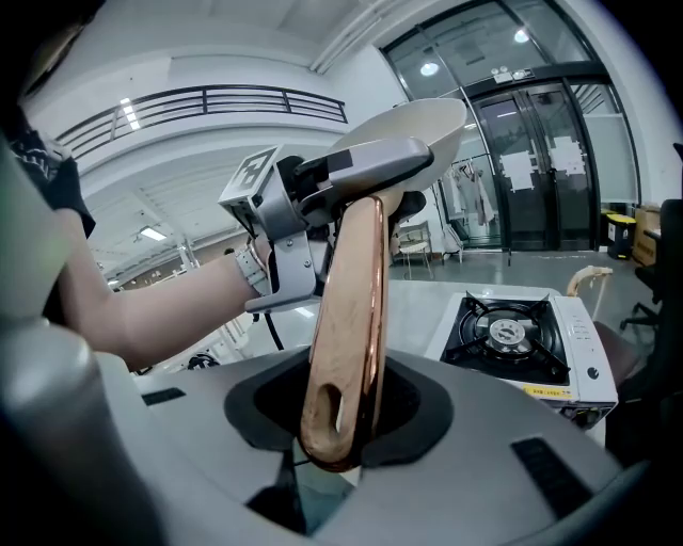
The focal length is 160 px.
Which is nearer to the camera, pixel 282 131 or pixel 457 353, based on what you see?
pixel 457 353

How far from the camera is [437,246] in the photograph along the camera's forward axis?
2606 millimetres

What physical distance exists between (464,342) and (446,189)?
9.716ft

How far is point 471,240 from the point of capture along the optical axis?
95.48 inches

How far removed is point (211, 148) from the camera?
1.32m

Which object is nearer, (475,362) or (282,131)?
(475,362)

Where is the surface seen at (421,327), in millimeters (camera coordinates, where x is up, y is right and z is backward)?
(-173, 229, -426)

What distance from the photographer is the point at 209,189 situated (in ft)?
7.96

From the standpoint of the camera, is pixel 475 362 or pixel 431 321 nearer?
pixel 475 362

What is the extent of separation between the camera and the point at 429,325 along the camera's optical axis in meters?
0.42

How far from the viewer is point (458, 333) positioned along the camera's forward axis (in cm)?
27.3

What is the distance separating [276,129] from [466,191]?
2.81 m

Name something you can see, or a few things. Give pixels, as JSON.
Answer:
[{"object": "handle", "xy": [347, 319]}]

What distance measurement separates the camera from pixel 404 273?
8.920ft

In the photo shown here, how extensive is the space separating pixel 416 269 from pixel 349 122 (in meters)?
3.30

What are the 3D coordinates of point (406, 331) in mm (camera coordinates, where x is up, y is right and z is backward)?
(-184, 187, -436)

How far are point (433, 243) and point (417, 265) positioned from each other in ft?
1.60

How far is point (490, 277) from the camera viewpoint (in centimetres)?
166.7
